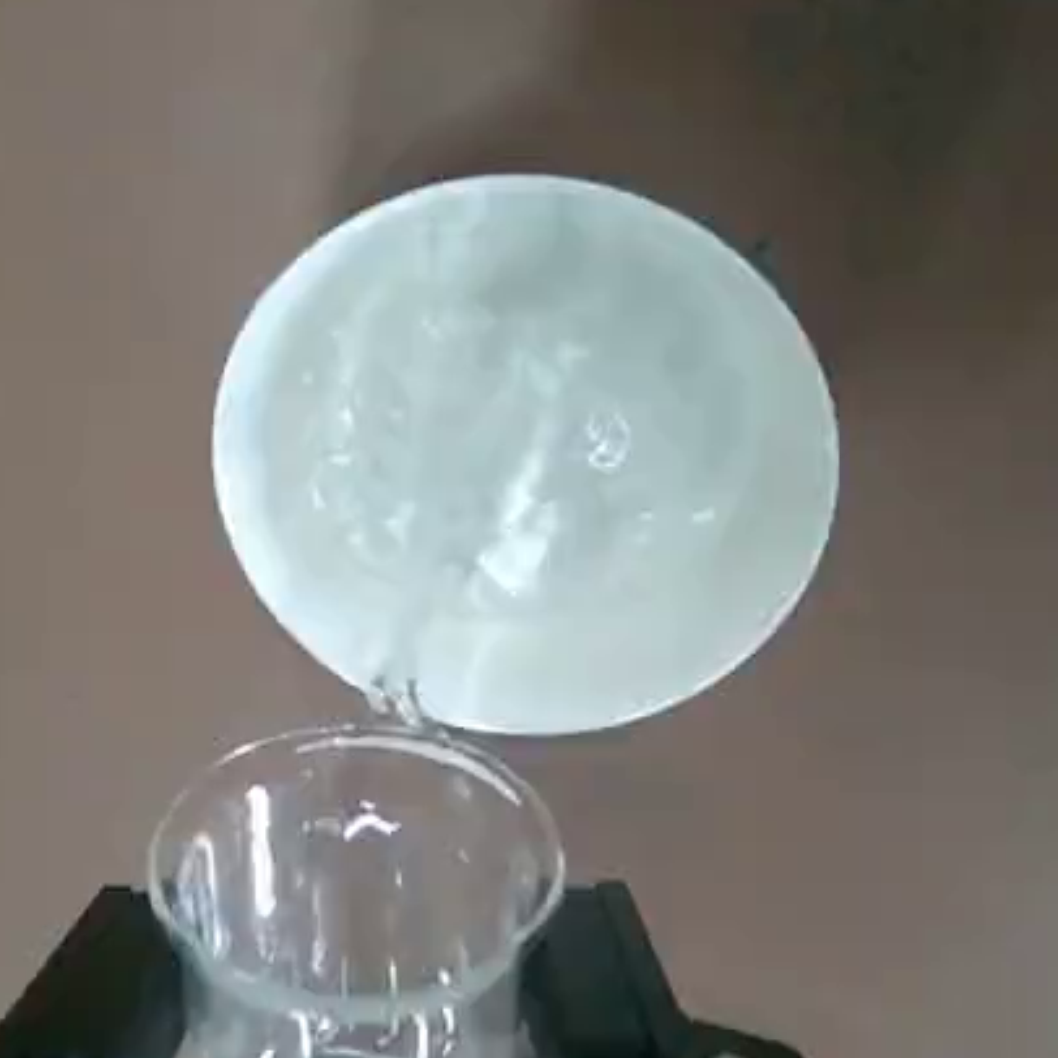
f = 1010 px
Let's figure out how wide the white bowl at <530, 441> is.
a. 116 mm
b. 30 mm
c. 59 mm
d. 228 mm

a

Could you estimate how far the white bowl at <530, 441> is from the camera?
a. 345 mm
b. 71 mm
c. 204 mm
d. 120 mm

c

